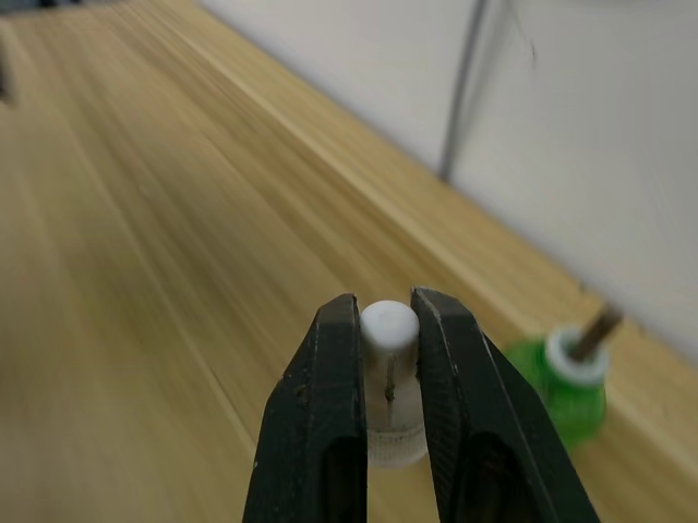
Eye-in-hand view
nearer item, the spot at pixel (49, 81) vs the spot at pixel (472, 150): the spot at pixel (472, 150)
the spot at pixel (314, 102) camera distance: 356mm
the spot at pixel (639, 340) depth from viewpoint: 222mm
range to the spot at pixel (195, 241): 244mm
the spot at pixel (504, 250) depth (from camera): 261mm
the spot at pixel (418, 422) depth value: 96mm
